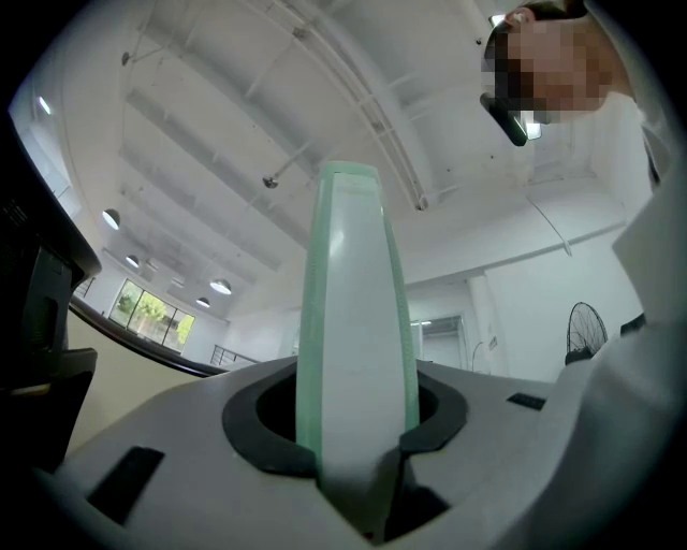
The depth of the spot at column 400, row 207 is 102.2 in.
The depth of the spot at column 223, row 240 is 138.3 in.
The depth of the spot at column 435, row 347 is 164.8 in.
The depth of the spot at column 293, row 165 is 81.2 in.
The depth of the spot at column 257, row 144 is 76.6 in.
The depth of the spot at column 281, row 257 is 165.6 in.
